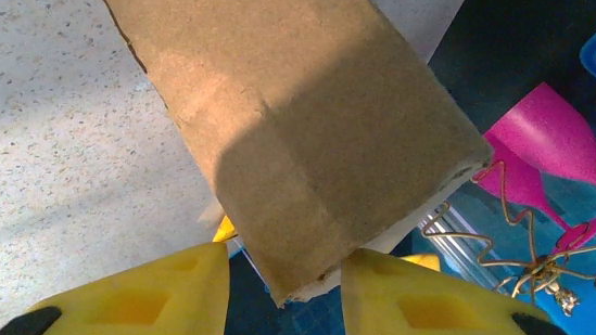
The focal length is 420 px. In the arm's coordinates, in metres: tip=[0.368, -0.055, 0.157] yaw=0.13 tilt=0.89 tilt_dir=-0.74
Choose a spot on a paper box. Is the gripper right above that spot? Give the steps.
Paper box: at (278, 90)
Spot straight below the gripper: (275, 255)
Error right in the picture ~ 0.023 m
Error up in the picture ~ 0.012 m
Picture right, in the arm's axes = (cos(yaw), sin(yaw)) = (cos(0.13), sin(0.13)) = (0.992, 0.130)
Picture up, in the arm's axes = (-sin(yaw), cos(yaw)) = (-0.130, 0.992)
Move = error right * picture right + error up * picture up = 0.023 * (0.992, 0.130) + 0.012 * (-0.130, 0.992) = (0.021, 0.015) m
Goal = tip + move = (0.368, -0.055) + (0.021, 0.015) = (0.389, -0.040) m
Distance to move = sqrt(0.021**2 + 0.015**2) = 0.026 m
Lined up (within 0.02 m)? 0.026 >= 0.02, so no
